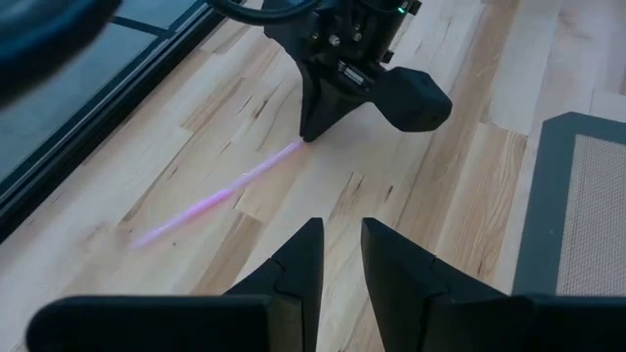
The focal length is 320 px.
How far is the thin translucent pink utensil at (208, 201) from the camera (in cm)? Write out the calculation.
Physical span: about 18.3 cm
Opposite edges: (134, 248), (303, 143)
Span in pixels = sqrt((303 - 134)^2 + (248 - 143)^2) = 199 px
Depth = focal length * physical span / span in pixels = 320 * 18.3 / 199 = 29.4 cm
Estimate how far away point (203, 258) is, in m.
0.27
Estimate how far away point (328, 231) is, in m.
0.27
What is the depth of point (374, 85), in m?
0.24
